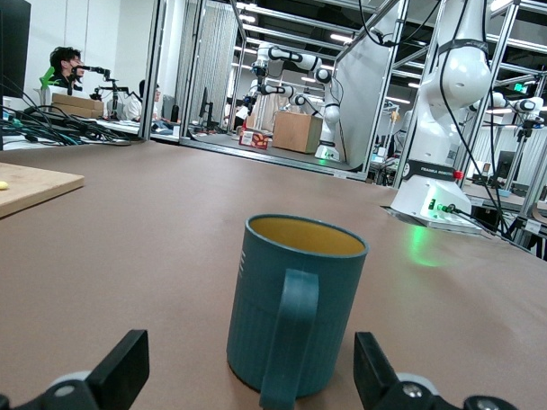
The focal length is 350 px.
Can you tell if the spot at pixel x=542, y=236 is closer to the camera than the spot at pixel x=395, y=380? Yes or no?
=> No.
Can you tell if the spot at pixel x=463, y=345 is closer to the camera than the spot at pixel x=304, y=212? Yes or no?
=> Yes.
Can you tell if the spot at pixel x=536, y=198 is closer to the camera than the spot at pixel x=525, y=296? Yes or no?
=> No.
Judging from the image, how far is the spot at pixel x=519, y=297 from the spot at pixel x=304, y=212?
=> Close to 39.4 cm.
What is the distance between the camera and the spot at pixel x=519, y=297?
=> 46.0 cm, roughly.
